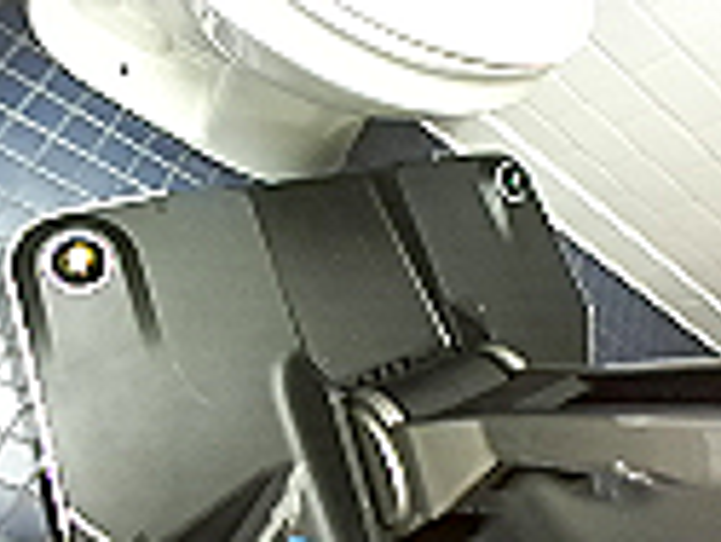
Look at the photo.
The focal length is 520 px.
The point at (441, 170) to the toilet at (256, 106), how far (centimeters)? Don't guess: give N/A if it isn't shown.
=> about 25.9 cm
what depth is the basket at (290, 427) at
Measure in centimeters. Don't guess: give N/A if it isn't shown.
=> N/A
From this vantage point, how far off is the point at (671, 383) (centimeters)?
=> about 33.3 cm
